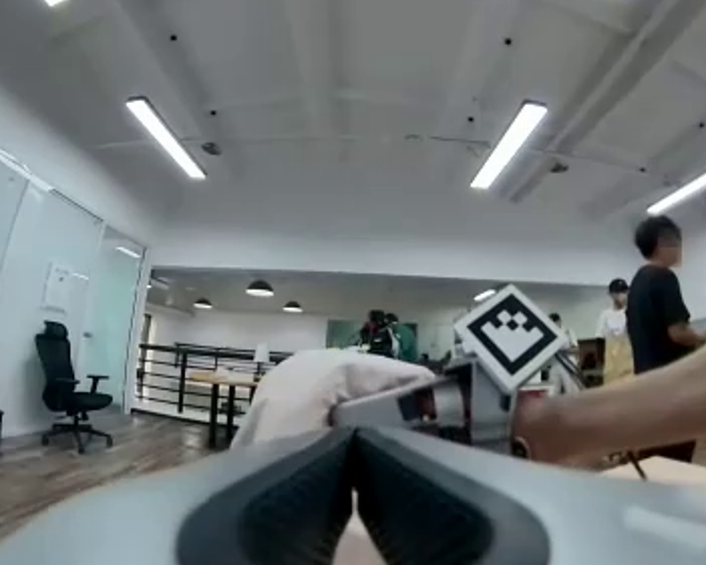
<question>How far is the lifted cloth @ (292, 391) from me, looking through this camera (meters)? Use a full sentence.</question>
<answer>The z-distance from the camera to the lifted cloth @ (292, 391) is 0.227 m.</answer>
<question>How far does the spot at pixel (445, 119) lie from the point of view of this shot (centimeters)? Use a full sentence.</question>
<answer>The z-distance from the camera to the spot at pixel (445, 119) is 299.4 cm.</answer>
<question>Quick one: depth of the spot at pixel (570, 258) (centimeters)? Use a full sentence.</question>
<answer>The depth of the spot at pixel (570, 258) is 386.7 cm.</answer>
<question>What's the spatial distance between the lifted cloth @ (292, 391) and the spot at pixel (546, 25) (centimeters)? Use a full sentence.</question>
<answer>The spot at pixel (546, 25) lies at a distance from the lifted cloth @ (292, 391) of about 308.7 cm.</answer>
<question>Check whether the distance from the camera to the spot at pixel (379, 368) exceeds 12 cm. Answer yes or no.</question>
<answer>yes</answer>
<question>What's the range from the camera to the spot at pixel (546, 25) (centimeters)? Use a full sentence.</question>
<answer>The estimated depth of the spot at pixel (546, 25) from the camera is 175.1 cm.</answer>
